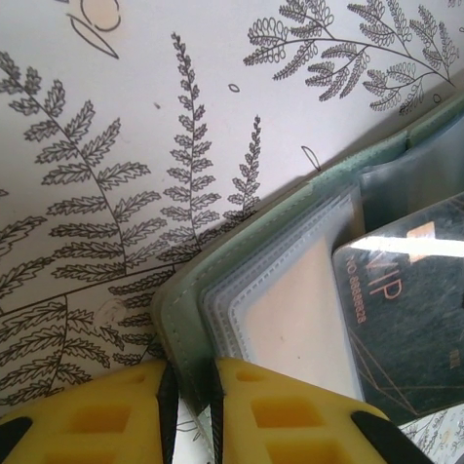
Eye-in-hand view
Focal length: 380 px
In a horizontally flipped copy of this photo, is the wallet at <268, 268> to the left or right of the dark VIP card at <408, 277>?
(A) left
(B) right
B
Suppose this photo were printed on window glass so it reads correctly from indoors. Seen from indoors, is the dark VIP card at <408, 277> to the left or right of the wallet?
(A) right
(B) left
A
